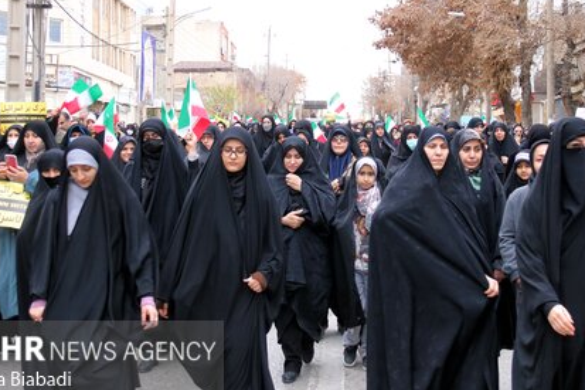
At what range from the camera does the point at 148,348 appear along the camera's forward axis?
613 centimetres

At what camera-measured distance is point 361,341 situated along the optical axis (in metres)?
6.14

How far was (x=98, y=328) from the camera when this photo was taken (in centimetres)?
397

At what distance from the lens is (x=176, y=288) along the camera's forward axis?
4.27 meters

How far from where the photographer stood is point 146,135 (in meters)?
5.95

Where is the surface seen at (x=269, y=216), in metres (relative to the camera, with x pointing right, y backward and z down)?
(-0.12, -4.36, 0.11)

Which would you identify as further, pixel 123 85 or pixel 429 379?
pixel 123 85

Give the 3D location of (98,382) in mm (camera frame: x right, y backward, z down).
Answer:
(-895, -3907, 865)

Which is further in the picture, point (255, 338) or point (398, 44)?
point (398, 44)

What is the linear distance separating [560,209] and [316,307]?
2.67 m

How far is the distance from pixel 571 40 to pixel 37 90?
12.6 meters

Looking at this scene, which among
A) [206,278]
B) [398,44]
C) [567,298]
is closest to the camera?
[567,298]

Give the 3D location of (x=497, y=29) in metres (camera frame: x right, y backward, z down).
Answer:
(5.70, -22.63, -4.61)

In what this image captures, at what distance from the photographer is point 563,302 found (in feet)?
11.3

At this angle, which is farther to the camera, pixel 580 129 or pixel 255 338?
pixel 255 338

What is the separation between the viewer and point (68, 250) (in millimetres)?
3977

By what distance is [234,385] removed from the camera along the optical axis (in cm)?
416

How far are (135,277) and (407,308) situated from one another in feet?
4.69

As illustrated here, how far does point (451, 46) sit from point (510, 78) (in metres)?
3.19

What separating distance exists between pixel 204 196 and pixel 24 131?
2.56 m

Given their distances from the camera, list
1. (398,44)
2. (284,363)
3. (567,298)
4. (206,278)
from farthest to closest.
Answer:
(398,44), (284,363), (206,278), (567,298)

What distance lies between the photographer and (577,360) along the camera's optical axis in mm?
3457

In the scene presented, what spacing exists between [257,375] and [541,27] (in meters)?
18.6
